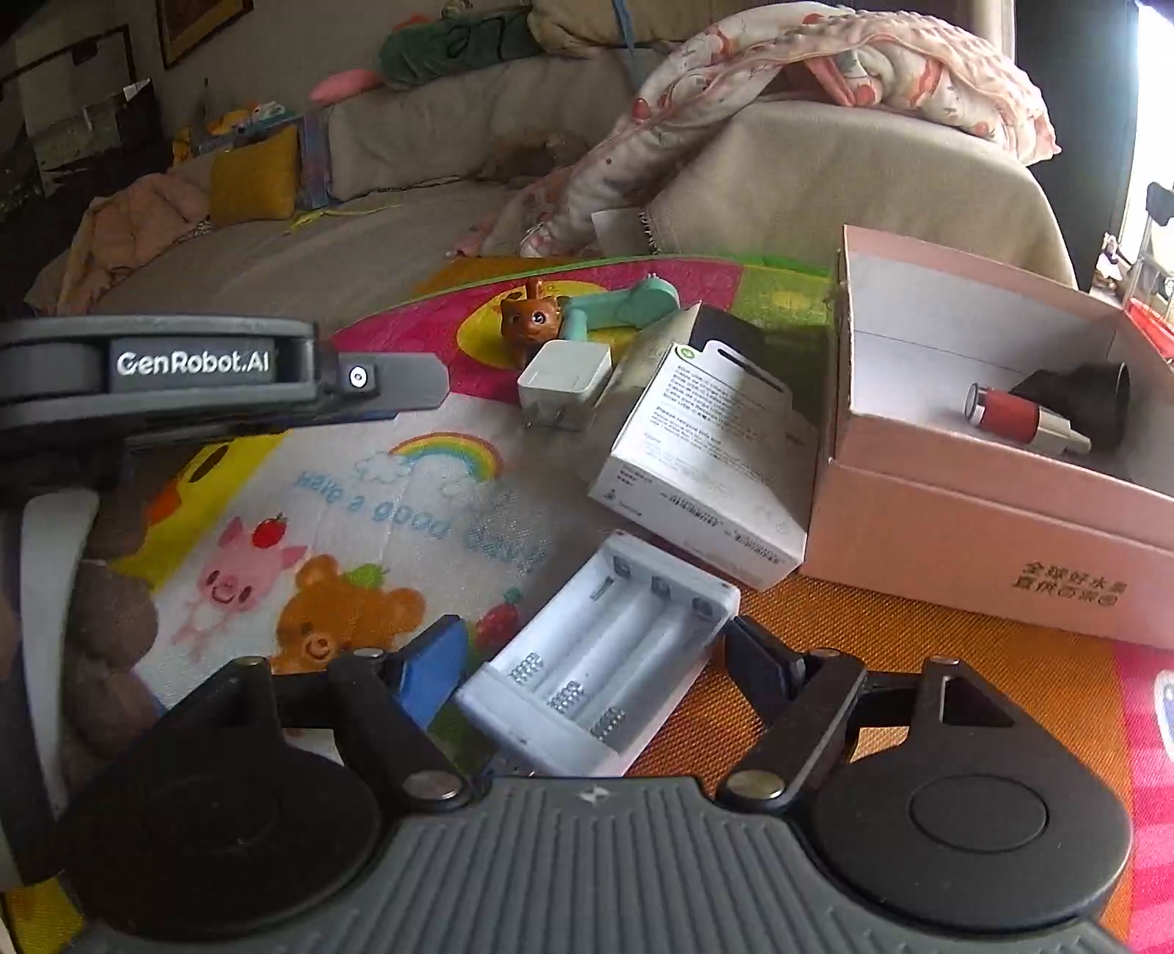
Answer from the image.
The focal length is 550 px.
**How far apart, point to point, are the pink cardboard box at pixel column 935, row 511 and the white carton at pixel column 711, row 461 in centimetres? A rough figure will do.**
approx. 7 centimetres

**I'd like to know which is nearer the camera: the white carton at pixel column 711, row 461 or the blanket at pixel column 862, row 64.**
the white carton

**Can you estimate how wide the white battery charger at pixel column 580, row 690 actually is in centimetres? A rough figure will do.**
approx. 4 centimetres

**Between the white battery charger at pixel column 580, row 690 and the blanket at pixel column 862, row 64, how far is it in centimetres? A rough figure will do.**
approx. 47 centimetres

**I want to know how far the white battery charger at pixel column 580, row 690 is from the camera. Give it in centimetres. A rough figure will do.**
approx. 13 centimetres

